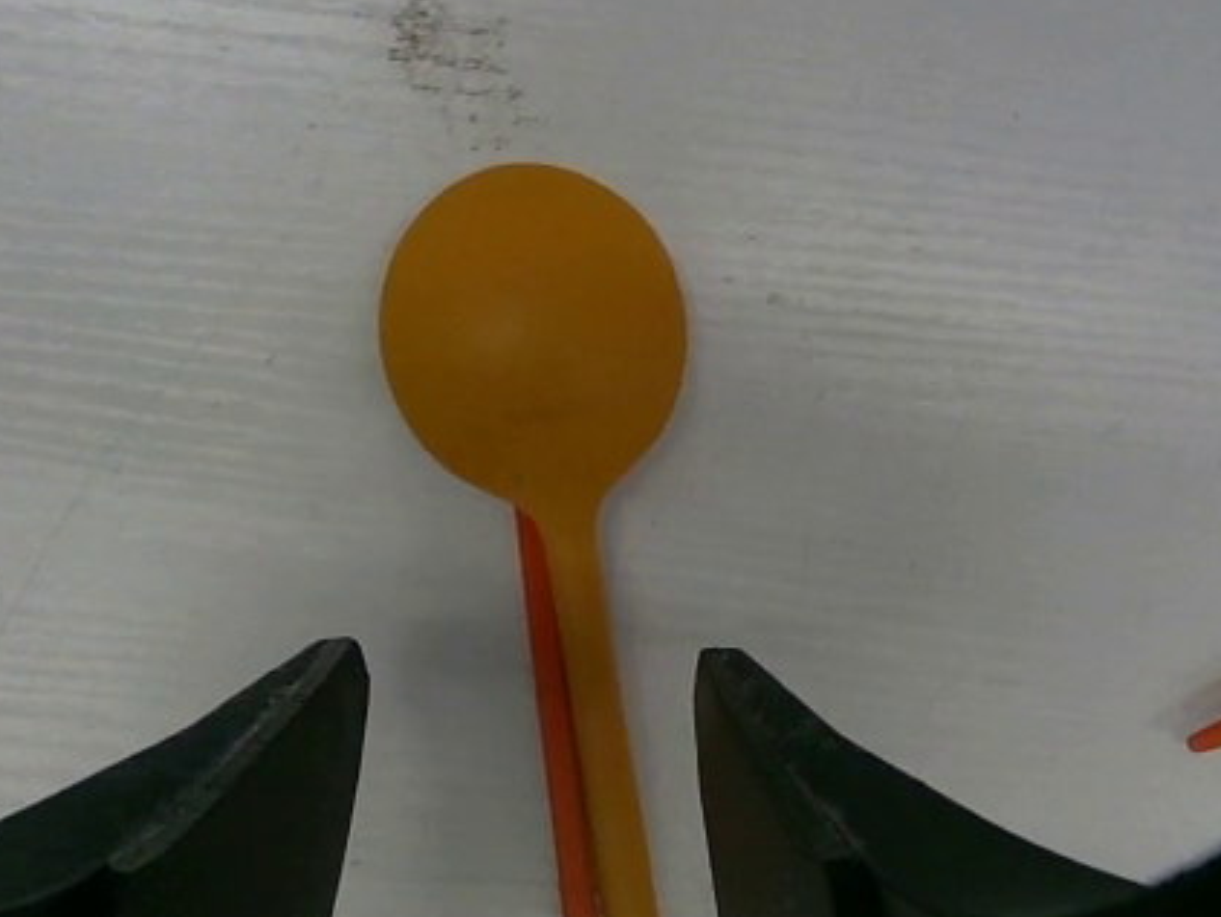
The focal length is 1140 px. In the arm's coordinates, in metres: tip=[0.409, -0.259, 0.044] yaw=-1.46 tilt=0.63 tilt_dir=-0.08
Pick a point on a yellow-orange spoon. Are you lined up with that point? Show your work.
Yellow-orange spoon: at (533, 334)
Where the gripper would land if it went straight down: (515, 621)
Gap right in the image ~ 0.002 m
Gap up in the image ~ 0.042 m
Image right, in the arm's axes = (cos(yaw), sin(yaw)) = (cos(-1.46), sin(-1.46)) = (0.111, -0.994)
Image up, in the arm's axes = (-sin(yaw), cos(yaw)) = (0.994, 0.111)
Move = gap right * image right + gap up * image up = 0.002 * (0.111, -0.994) + 0.042 * (0.994, 0.111) = (0.042, 0.003) m
Goal = tip + move = (0.409, -0.259) + (0.042, 0.003) = (0.451, -0.256) m
Distance to move = sqrt(0.042**2 + 0.003**2) = 0.042 m
Lined up (within 0.02 m)? 0.042 >= 0.02, so no
